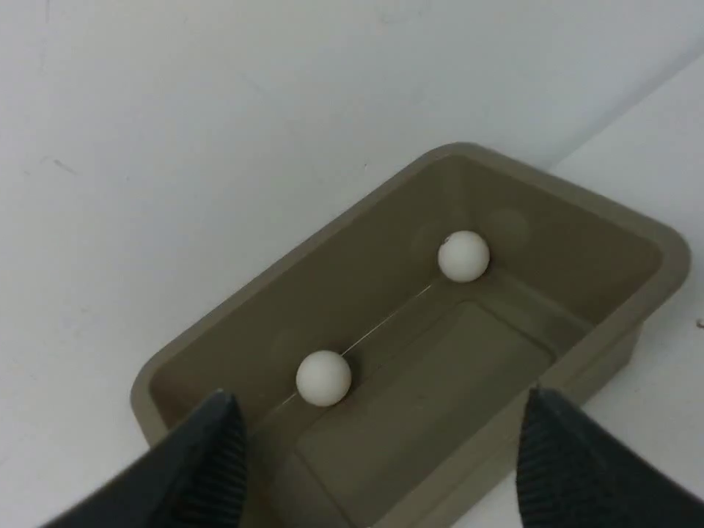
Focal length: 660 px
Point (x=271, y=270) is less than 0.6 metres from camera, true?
Yep
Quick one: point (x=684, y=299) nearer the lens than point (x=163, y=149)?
Nope
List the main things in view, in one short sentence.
An open rectangular bin, two white balls, a pale surface and two dark gripper fingers are in view.
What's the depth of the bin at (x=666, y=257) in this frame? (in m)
0.374 metres
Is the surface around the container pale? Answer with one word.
Yes
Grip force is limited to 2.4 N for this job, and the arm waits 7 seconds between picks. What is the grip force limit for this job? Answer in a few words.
2.4 N
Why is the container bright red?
The container isn't red; it is a dull olive-brown.
